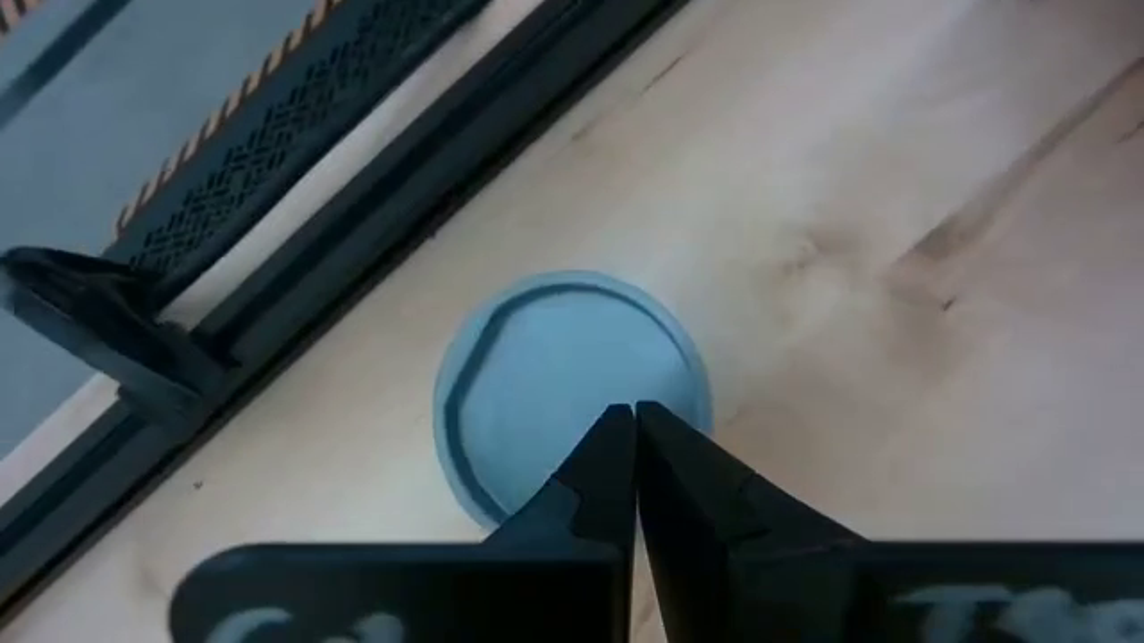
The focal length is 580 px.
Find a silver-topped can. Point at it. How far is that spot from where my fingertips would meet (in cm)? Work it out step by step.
Where the fingertips would meet: at (631, 428), depth ~ 11.0 cm
Silver-topped can: at (571, 386), depth ~ 13.8 cm
Forward = object depth - fingertip depth = 13.8 - 11.0 = 2.8 cm
Right of the fingertips ~ -1.2 cm
Down from the fingertips ~ -0.5 cm
Distance = sqrt(forward**2 + right**2 + down**2) = sqrt(2.8**2 + (-1.2)**2 + (-0.5)**2) = 3.1 cm
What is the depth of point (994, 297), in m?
0.147
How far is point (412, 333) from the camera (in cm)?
17.7
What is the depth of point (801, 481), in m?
0.152
